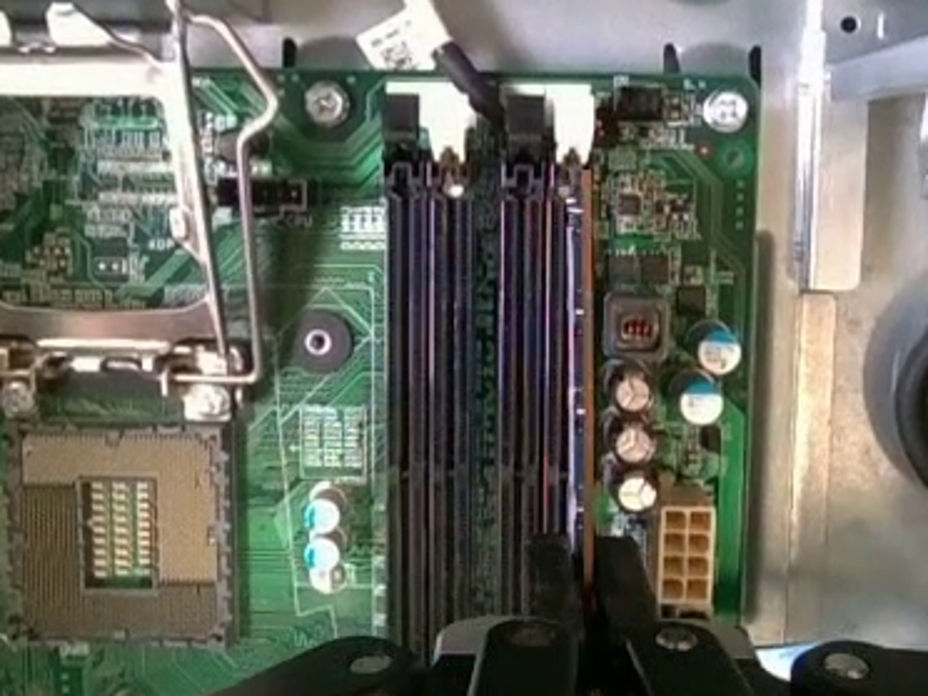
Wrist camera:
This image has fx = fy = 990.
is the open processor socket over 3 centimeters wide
yes
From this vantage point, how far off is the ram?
17.3 centimeters
